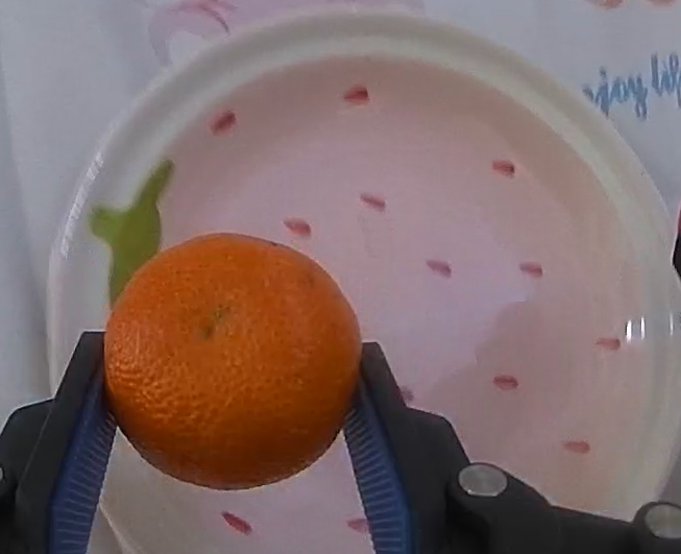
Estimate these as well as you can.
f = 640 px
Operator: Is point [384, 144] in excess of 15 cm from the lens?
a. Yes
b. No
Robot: a
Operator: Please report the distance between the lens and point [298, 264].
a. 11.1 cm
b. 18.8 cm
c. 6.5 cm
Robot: a
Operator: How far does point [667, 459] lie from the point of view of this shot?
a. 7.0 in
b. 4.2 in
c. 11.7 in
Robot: a
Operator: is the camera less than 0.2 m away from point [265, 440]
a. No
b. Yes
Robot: b
